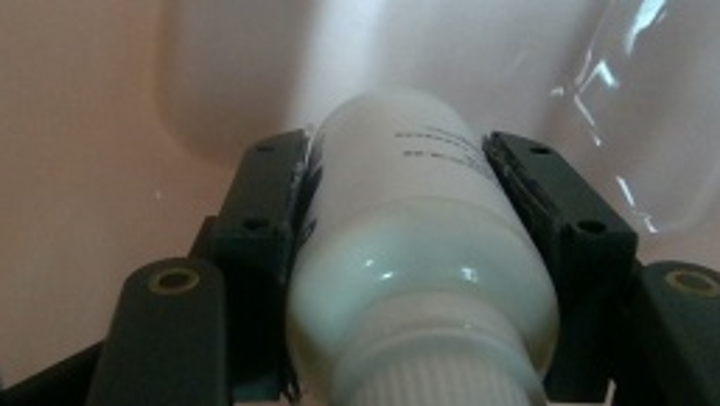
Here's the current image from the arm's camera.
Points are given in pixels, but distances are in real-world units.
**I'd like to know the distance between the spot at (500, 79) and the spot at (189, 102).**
74 mm

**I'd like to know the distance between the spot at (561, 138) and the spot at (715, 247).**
54 mm

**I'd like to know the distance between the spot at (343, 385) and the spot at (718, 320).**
41 mm

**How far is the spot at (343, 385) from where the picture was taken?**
65 mm

